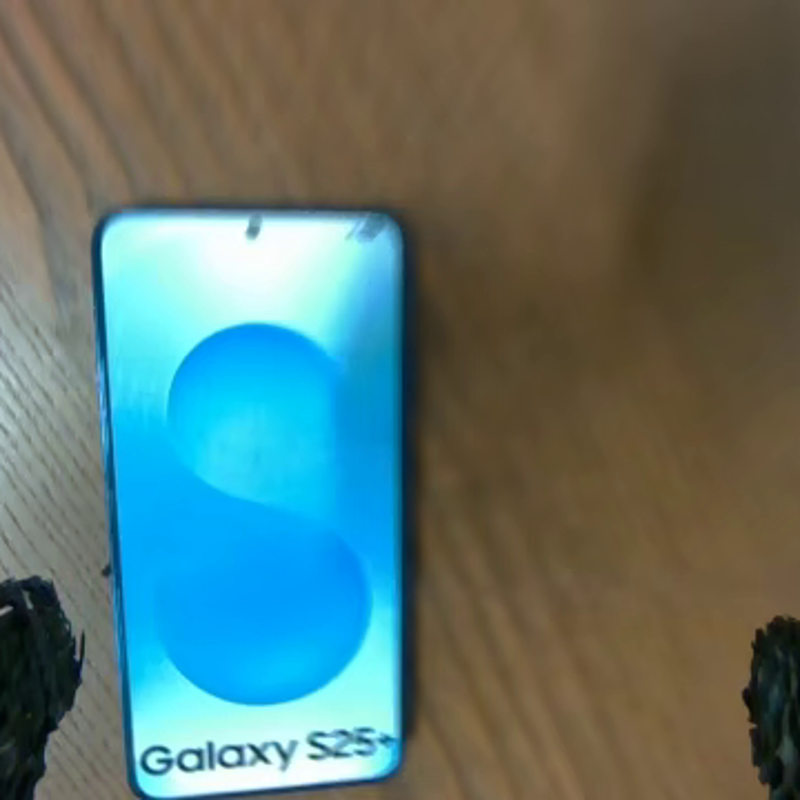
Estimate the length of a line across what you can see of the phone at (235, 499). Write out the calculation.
True size ~ 7.3 cm
Opposite edges: (110, 505), (404, 493)
Size in pixels = sqrt((404 - 110)**2 + (505 - 493)**2) = 294 px
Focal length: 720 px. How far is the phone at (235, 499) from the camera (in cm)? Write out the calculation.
Depth = focal length * true size / size in pixels = 720 * 7.3 / 294 = 17.9 cm
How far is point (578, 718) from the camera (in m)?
0.223
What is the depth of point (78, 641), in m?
0.190
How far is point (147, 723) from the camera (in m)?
0.189
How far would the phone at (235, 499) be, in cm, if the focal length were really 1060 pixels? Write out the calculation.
Depth = focal length * true size / size in pixels = 1060 * 7.3 / 294 = 26.3 cm
